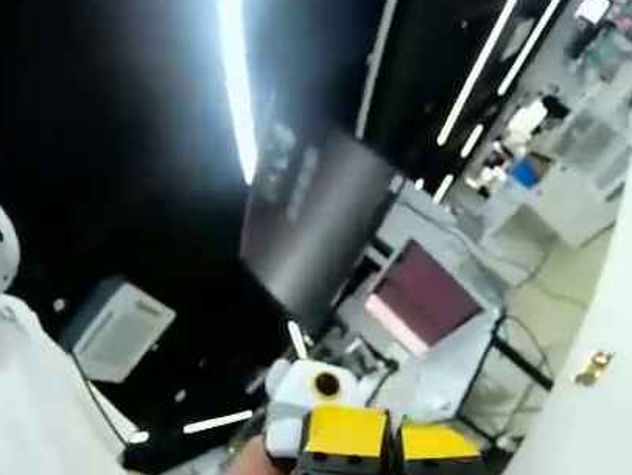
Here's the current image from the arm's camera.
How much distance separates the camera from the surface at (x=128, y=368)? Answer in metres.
2.41
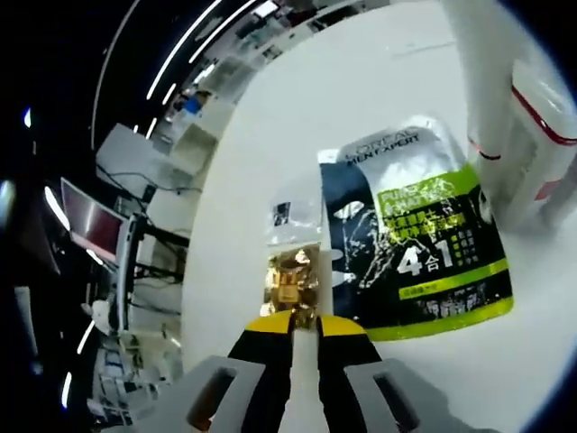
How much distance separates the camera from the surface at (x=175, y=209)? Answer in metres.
1.53
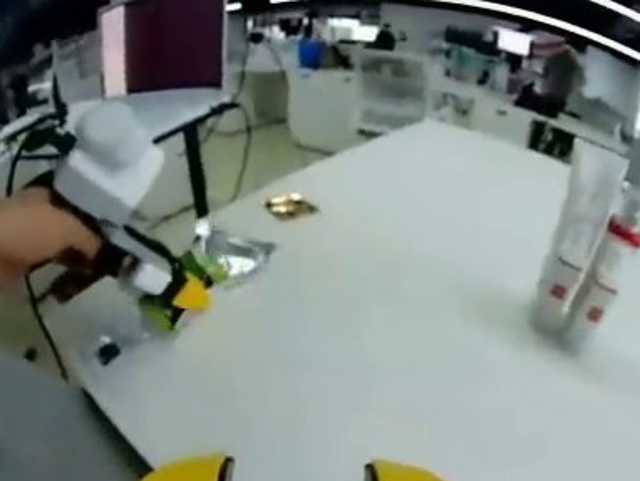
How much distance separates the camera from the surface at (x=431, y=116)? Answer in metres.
1.84
